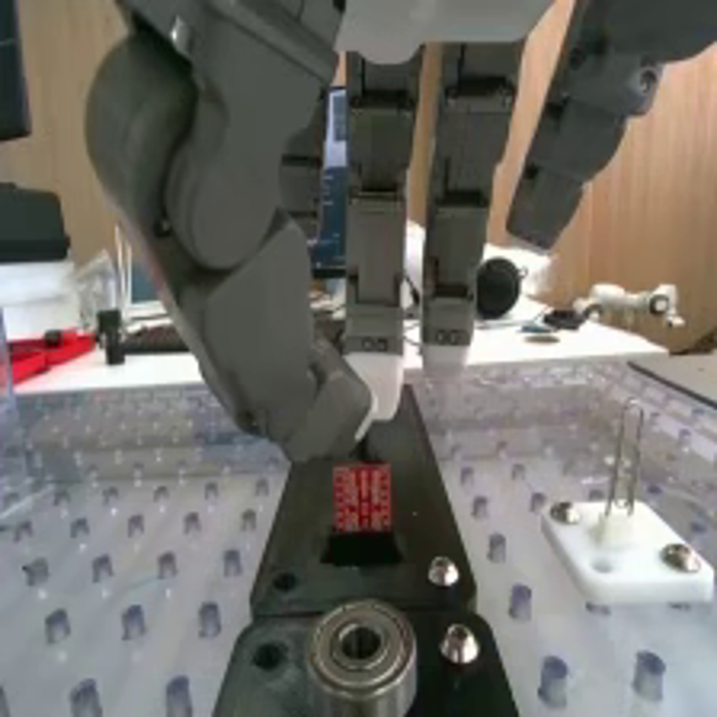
Find a black fixture. Give the pixel, then the depth in centimetres.

(427, 510), 16.9 centimetres

How far is the point at (692, 78) from where the picture was taken?

Approximately 251.4 centimetres.

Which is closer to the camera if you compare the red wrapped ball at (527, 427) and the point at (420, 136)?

This image doesn't seem to have a red wrapped ball in it.

i need the depth for the point at (155, 436)

27.7 centimetres, roughly.

